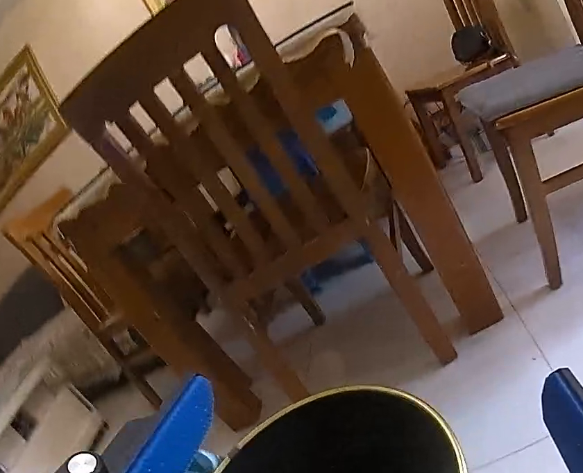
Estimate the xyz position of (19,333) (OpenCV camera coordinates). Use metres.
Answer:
(-2.185, 0.705, 2.797)

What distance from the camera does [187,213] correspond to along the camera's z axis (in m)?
0.834

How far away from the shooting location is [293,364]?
1.275 meters

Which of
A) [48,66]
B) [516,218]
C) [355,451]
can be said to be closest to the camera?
[355,451]

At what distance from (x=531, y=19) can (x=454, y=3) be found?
15.52 inches

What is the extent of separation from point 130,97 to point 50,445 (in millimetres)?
1477

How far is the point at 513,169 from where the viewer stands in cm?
112.7

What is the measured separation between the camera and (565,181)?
0.750 m

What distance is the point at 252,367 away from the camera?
4.637 ft

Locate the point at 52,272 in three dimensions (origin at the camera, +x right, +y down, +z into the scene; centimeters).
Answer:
(-85.9, 11.3, 133.8)

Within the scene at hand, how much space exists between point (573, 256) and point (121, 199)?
1.088 m

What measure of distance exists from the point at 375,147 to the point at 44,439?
1674 mm

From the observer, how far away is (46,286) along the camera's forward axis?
260.7cm

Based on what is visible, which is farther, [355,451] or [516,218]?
[516,218]

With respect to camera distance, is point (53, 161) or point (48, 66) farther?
point (53, 161)

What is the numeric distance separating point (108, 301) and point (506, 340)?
134.3 cm

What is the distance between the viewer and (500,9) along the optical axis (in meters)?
1.714

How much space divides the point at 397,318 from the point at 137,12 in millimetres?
2206

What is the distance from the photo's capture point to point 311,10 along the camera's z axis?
2.037 meters

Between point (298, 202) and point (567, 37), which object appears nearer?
point (298, 202)

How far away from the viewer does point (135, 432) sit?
0.089 meters

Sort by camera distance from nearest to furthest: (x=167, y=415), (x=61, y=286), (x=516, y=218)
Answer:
(x=167, y=415), (x=516, y=218), (x=61, y=286)

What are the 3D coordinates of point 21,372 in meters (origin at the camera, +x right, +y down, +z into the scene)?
(-1.306, 0.599, 1.633)
